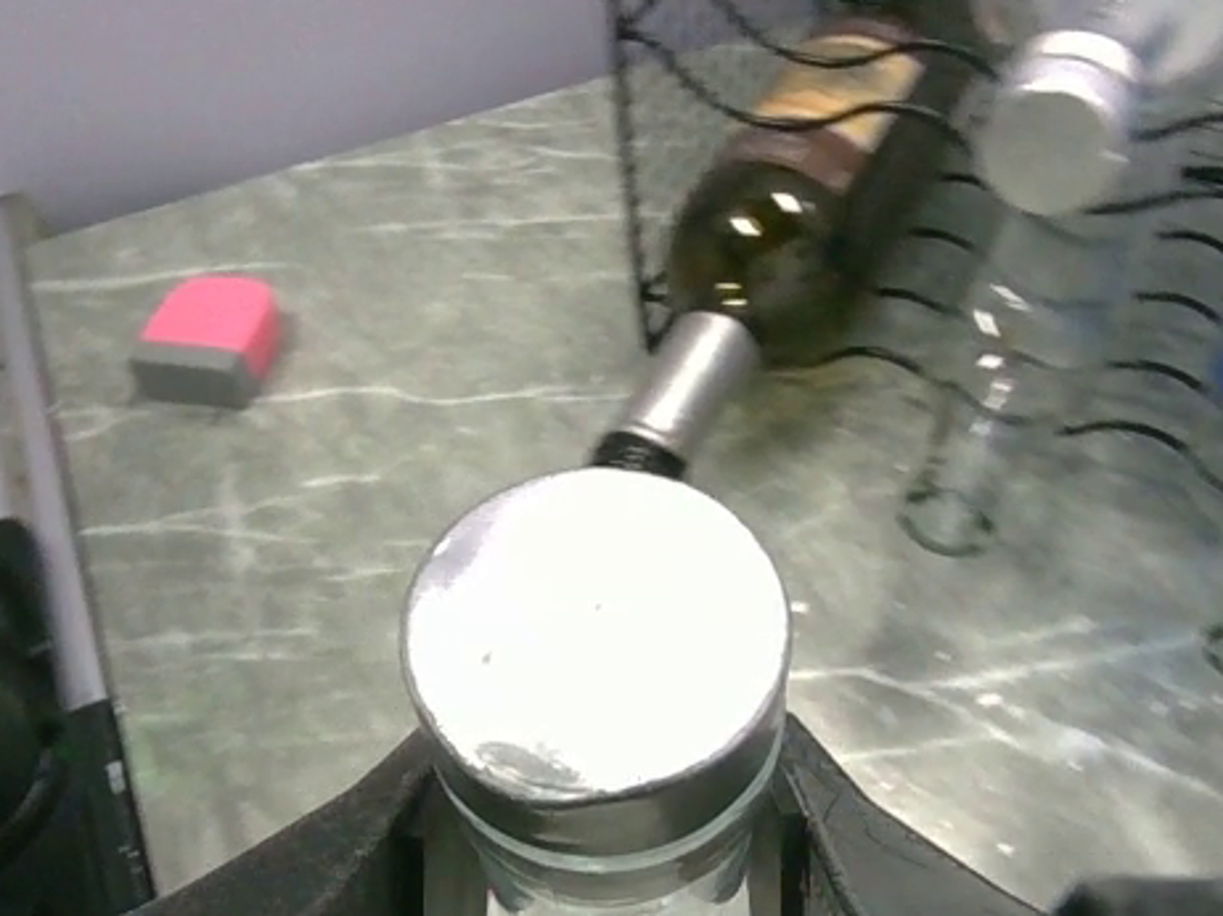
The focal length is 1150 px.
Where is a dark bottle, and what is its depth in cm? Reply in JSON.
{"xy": [811, 189], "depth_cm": 37.8}
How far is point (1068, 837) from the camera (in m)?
0.330
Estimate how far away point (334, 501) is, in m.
0.406
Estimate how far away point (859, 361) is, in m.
0.440
